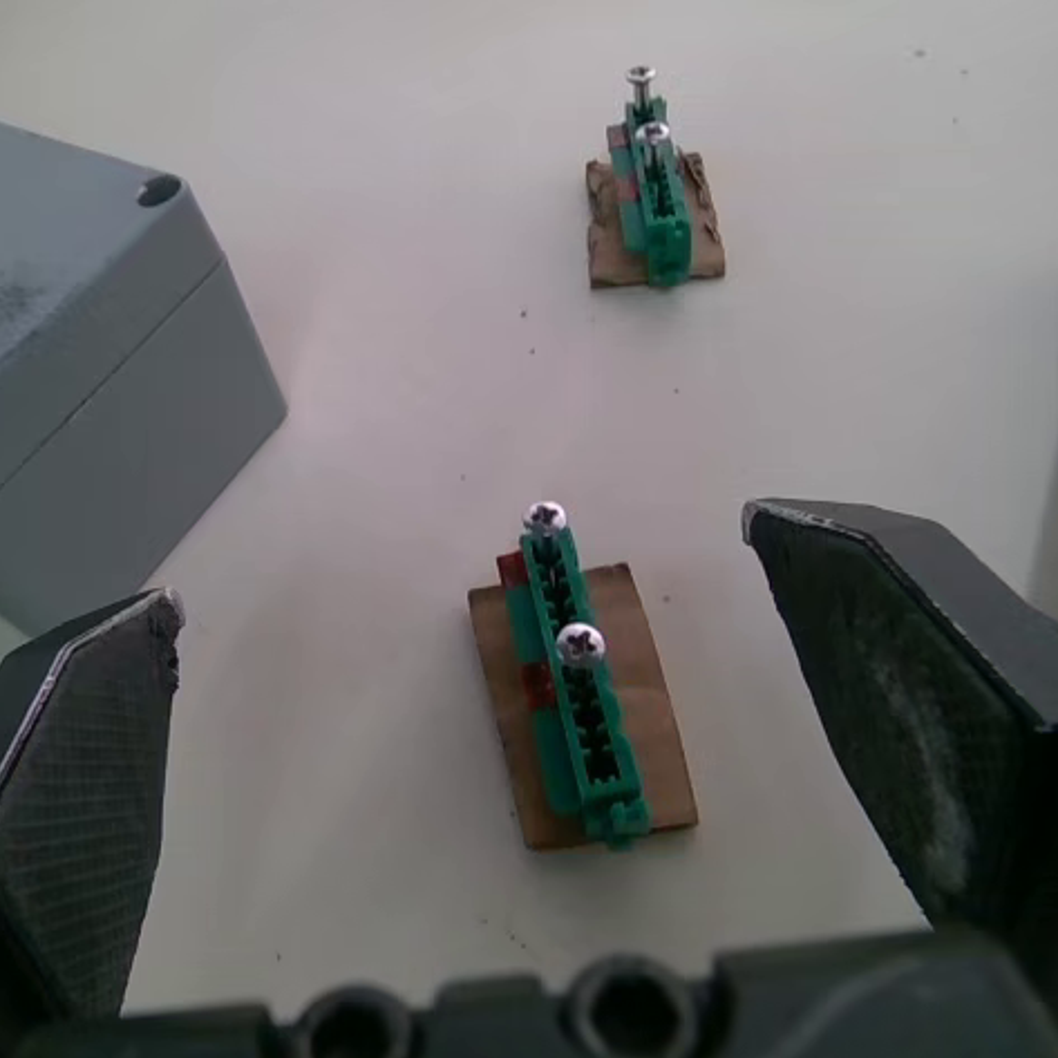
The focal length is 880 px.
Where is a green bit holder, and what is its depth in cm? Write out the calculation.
Location: (589, 761)
Edges: (528, 536), (609, 847)
Apparent size = sqrt((609 - 528)**2 + (847 - 536)**2) = 321 px
Actual size ~ 4.5 cm
Distance = focal length * actual size / apparent size = 880 * 4.5 / 321 = 12.3 cm
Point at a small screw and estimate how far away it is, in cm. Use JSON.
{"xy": [580, 643], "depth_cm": 12.0}
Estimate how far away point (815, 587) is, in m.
0.088
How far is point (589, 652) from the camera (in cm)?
11.9
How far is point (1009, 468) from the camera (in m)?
0.142
